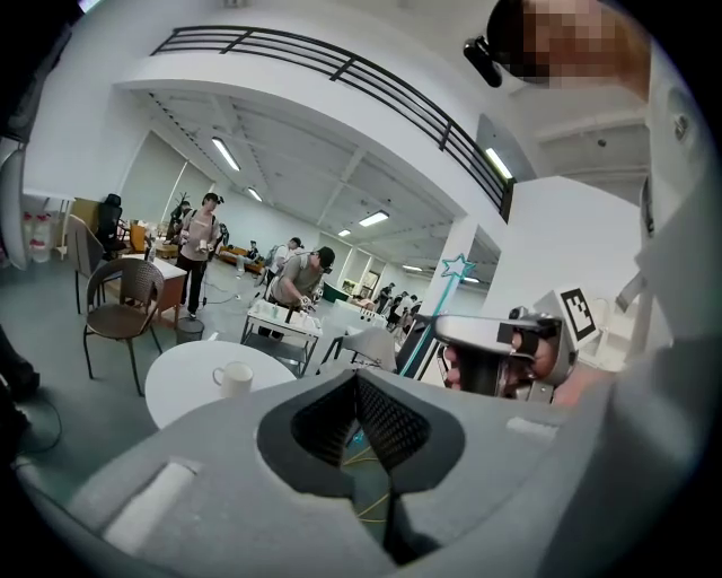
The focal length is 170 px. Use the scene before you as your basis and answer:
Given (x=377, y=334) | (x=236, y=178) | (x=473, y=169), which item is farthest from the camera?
(x=236, y=178)

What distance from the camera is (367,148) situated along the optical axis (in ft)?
4.86

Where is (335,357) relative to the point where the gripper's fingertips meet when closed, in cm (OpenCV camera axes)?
(-19.4, 56.0, 127.3)

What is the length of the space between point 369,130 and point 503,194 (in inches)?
104.97

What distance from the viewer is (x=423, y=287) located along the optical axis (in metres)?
5.33

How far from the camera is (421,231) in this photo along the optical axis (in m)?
3.38

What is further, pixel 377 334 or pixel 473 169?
pixel 473 169

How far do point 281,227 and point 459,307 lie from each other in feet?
19.49

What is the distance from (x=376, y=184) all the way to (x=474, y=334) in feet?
9.56

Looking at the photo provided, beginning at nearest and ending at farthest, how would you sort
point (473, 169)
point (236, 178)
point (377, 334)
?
point (377, 334) < point (473, 169) < point (236, 178)

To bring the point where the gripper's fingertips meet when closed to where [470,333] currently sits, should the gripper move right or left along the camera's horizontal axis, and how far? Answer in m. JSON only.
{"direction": "right", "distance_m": 0.096}

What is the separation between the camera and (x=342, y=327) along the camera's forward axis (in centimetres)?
430.3

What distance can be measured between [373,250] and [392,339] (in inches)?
149.50

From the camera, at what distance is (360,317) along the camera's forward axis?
4391 millimetres

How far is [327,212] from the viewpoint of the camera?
4560 mm

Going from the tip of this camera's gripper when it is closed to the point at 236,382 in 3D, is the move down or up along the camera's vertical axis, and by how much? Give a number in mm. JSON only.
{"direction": "down", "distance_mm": 214}

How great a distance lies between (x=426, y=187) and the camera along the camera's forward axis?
1739mm

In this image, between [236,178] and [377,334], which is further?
[236,178]

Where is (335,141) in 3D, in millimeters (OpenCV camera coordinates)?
(-279, -1861, 1801)

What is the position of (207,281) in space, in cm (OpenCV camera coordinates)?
(-341.7, -9.1, 313.1)

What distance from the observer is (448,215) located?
2.47 meters

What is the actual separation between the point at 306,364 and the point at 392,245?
4052 mm

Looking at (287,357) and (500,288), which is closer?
(287,357)

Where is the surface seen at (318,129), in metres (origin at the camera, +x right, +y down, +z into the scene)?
(-0.475, -1.932, 1.631)

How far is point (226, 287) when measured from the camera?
11.242 feet

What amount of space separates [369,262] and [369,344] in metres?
3.63

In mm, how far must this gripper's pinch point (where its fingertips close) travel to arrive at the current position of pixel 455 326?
94
